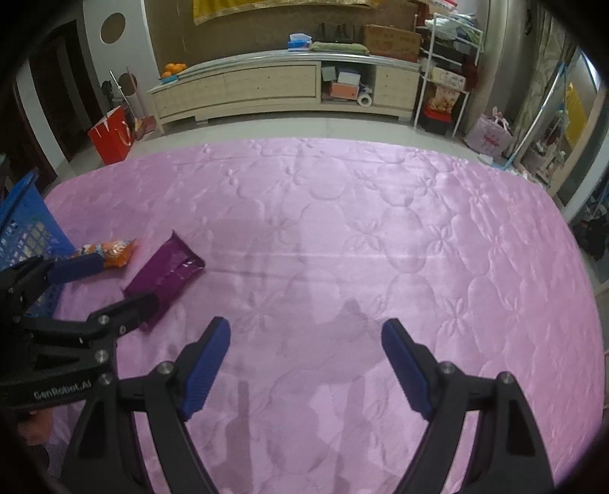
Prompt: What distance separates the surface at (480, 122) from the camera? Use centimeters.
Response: I'd say 92.8 centimeters.

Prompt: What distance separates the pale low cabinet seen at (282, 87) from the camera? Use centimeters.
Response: I'd say 107.9 centimeters.

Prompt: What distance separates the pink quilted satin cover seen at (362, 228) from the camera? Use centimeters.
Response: I'd say 19.8 centimeters.

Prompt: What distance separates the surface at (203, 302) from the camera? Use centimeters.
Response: I'd say 16.4 centimeters.

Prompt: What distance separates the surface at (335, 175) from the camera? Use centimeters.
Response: I'd say 23.8 centimeters.

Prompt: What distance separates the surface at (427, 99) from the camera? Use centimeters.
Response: I'd say 101.2 centimeters.

